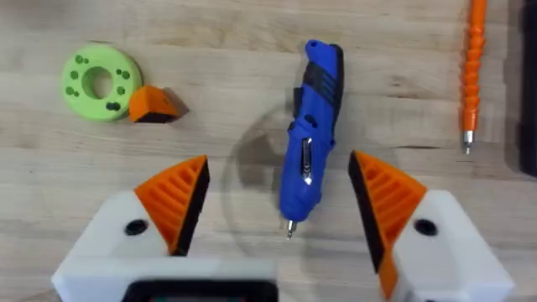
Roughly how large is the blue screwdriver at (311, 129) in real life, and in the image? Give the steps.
Physical span ≈ 20.5 cm
Opposite edges: (296, 224), (326, 44)
Span in pixels = √((326 − 296)² + (224 − 44)²) = 182 px
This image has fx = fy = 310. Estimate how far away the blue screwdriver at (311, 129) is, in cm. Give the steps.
Depth = focal length × physical span ÷ span in pixels = 310 × 20.5 ÷ 182 = 34.9 cm
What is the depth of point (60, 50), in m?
0.375
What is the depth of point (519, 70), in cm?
37.4
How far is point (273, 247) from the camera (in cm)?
38.8
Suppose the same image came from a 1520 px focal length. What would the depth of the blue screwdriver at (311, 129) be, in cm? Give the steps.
Depth = focal length × physical span ÷ span in pixels = 1520 × 20.5 ÷ 182 = 171.2 cm
